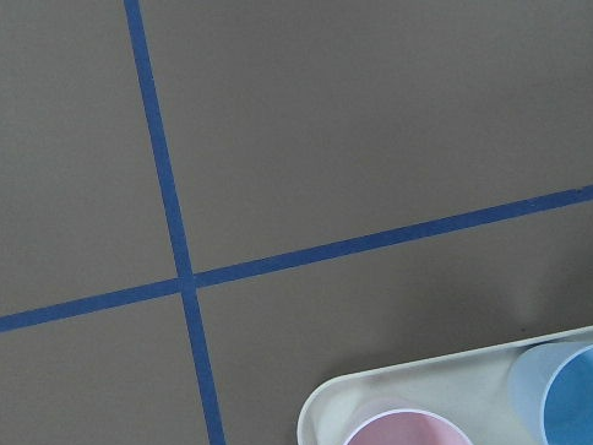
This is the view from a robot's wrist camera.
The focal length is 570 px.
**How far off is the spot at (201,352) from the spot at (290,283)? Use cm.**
7.2 cm

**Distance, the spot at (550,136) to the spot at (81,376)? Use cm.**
34.4 cm

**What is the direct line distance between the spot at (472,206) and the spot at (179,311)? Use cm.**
20.3 cm

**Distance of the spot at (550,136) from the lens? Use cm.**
37.5 cm

